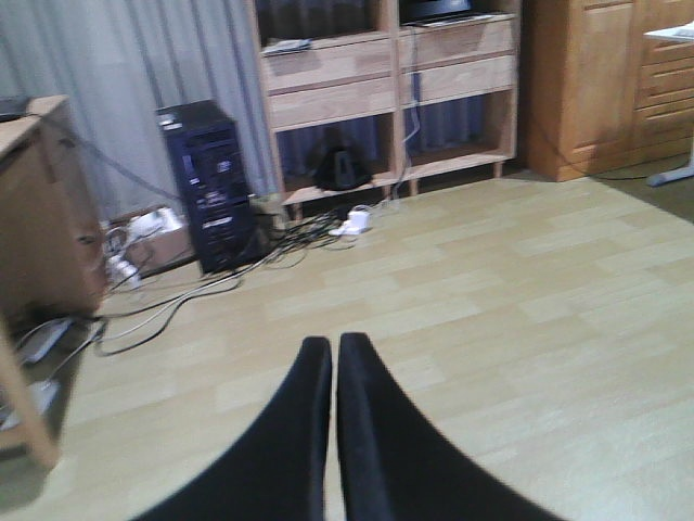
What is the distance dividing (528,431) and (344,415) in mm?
1314

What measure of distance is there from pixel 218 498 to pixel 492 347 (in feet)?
5.19

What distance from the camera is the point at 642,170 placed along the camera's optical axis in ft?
8.45

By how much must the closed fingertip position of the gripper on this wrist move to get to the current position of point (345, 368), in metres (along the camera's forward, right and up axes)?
(-0.021, 0.002, 0.006)

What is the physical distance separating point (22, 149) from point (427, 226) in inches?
59.87

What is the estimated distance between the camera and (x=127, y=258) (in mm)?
2191

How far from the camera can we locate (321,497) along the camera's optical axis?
0.07 m

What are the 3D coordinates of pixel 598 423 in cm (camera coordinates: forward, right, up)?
(125.6, 60.8, -43.0)

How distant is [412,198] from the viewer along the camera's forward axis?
2641mm

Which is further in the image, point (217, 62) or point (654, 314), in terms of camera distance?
point (217, 62)

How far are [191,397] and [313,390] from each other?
153.4cm

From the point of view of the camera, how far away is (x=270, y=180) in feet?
9.26

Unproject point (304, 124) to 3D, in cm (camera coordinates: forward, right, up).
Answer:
(233.6, -13.3, 49.3)

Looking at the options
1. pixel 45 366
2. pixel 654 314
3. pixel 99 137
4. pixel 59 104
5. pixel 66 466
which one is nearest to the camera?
pixel 66 466

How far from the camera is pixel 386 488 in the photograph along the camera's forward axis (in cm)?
6.4

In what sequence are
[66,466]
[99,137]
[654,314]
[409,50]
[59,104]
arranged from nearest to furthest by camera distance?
[66,466] < [654,314] < [59,104] < [409,50] < [99,137]

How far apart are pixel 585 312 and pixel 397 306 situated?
57.1 centimetres

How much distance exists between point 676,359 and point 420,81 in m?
1.48

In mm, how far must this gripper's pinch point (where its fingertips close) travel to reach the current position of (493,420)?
1310

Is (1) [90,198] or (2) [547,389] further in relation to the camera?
(1) [90,198]

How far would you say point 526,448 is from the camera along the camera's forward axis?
3.995 ft

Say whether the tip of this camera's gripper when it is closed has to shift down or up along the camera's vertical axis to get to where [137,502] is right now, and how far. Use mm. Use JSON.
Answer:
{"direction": "down", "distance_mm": 562}

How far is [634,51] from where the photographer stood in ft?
7.89

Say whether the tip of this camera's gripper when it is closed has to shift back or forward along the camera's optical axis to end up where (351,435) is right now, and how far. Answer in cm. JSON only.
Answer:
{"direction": "back", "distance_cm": 3.6}

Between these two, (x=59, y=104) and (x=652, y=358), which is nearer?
(x=652, y=358)

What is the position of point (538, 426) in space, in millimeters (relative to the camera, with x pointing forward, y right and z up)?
(1274, 478, -442)

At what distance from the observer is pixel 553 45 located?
2379mm
